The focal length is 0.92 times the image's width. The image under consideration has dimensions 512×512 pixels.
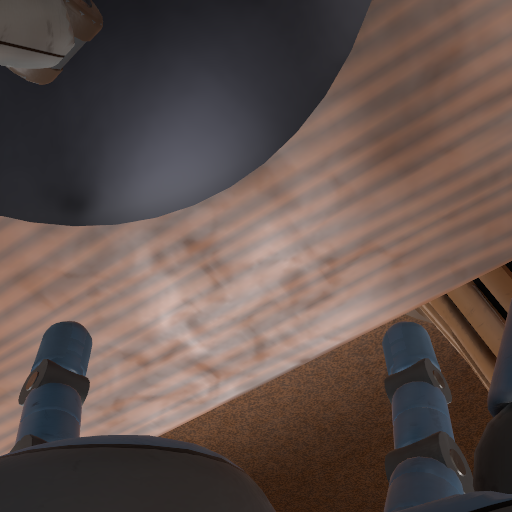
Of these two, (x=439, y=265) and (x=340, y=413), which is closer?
(x=439, y=265)

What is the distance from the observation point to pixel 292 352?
0.33 m

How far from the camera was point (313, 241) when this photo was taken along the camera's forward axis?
274mm

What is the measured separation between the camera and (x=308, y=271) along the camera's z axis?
28.7cm

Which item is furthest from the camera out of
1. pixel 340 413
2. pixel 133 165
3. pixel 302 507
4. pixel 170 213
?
pixel 302 507

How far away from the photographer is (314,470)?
5.868ft

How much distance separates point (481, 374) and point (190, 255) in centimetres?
60.8

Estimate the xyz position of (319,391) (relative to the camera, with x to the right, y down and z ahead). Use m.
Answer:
(0.204, 0.435, 1.529)

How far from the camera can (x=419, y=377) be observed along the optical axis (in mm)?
192

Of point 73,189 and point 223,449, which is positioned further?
point 223,449

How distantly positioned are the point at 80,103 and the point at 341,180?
13.3 centimetres

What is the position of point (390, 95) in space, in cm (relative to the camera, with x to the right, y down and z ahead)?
(6.5, -7.7, 22.9)

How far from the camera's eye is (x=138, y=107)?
7.71 inches

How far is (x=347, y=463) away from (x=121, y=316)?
171.1cm

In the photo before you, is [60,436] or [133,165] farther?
[133,165]

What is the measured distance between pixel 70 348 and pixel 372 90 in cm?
18.1

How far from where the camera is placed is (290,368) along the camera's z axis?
33.5 centimetres

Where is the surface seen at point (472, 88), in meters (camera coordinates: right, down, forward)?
(0.105, -0.081, 0.230)

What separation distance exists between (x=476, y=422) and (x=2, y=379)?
1748 mm

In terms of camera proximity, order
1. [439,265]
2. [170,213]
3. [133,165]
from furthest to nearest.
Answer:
[439,265], [170,213], [133,165]

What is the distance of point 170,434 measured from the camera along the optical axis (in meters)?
1.60

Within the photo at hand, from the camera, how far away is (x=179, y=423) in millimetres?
361

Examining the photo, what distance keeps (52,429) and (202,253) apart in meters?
0.13
